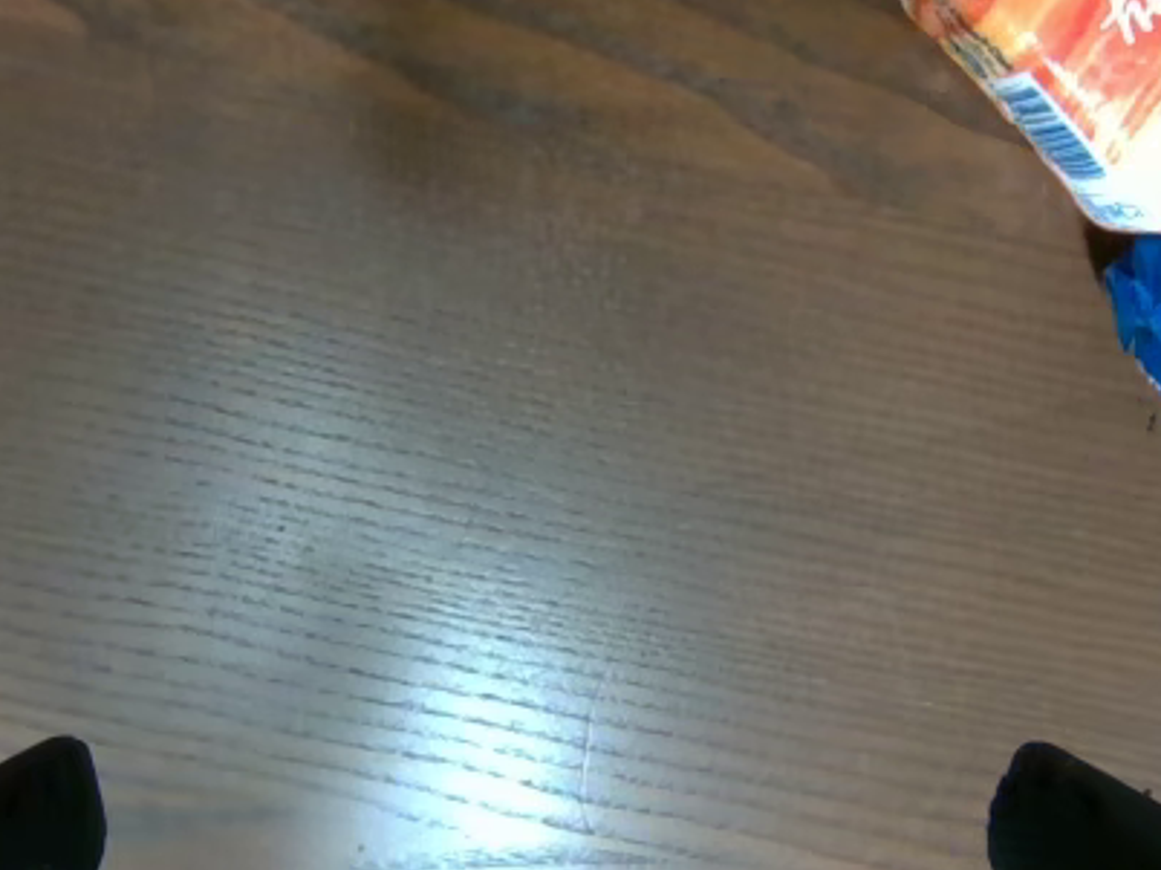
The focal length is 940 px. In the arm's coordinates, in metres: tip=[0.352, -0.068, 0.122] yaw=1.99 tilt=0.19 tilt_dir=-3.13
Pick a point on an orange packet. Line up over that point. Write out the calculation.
Orange packet: at (1148, 44)
Spot straight below the gripper: (494, 444)
Gap right in the image ≈ 0.122 m
Gap up in the image ≈ 0.087 m
Image right, in the arm's axes = (cos(yaw), sin(yaw)) = (cos(1.99), sin(1.99)) = (-0.407, 0.913)
Image up, in the arm's axes = (-sin(yaw), cos(yaw)) = (-0.913, -0.407)
Move = gap right · image right + gap up · image up = 0.122 · (-0.407, 0.913) + 0.087 · (-0.913, -0.407) = (-0.129, 0.076) m
New position = tip + move = (0.352, -0.068) + (-0.129, 0.076) = (0.223, 0.008) m
Distance to move = √((-0.129)² + 0.076²) = 0.150 m
Lined up to begin with (within 0.02 m)? 0.150 ≥ 0.02, so no
